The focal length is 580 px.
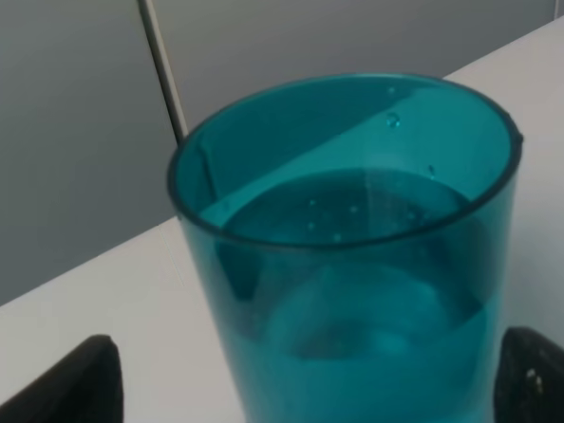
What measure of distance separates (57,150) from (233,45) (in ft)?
0.449

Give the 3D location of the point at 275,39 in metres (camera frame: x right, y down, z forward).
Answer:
(-0.004, -0.124, 0.416)

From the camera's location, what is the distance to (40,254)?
1.269 feet

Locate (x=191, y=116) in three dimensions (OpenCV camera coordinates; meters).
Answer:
(-0.065, -0.068, 0.414)

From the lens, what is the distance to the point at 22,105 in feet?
1.133

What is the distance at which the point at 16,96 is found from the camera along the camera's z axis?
0.341 m

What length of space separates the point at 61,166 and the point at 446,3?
32.3 cm

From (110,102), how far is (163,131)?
0.146 ft

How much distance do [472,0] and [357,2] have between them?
0.376 ft

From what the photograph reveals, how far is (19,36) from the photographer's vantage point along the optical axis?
1.075 ft

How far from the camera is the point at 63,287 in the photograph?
0.241m

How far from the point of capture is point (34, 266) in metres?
0.388

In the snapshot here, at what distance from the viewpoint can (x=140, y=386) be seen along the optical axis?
19.5 centimetres

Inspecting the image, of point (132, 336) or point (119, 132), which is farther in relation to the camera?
point (119, 132)

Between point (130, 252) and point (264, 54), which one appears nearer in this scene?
point (130, 252)

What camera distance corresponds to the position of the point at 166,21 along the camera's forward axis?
1.210 feet

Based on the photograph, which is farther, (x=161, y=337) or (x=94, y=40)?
(x=94, y=40)

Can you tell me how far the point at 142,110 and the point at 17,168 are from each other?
3.43 inches

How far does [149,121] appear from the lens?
39.7 centimetres

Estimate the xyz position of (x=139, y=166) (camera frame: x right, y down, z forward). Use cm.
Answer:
(-10.1, -3.2, 40.7)

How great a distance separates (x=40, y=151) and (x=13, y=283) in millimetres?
91
